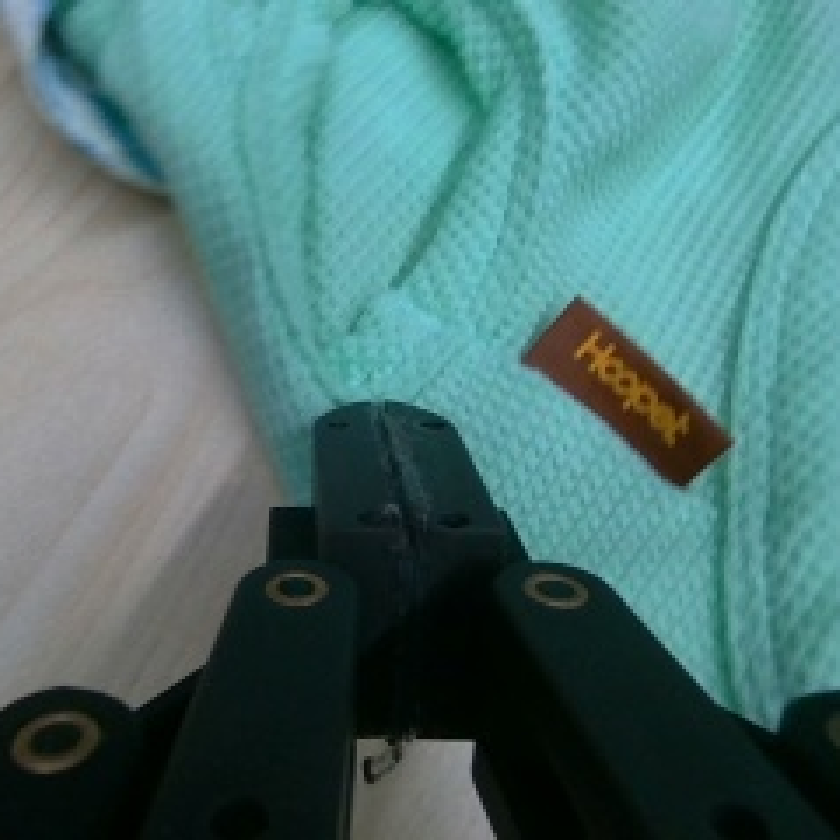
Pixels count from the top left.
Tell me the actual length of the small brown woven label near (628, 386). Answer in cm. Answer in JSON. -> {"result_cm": 2.8}
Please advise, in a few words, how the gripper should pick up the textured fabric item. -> Pinch a fold gently, without snagging it
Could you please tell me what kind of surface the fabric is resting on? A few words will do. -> A pale, wood-grained surface
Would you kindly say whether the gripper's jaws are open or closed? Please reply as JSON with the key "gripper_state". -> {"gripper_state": "closed"}
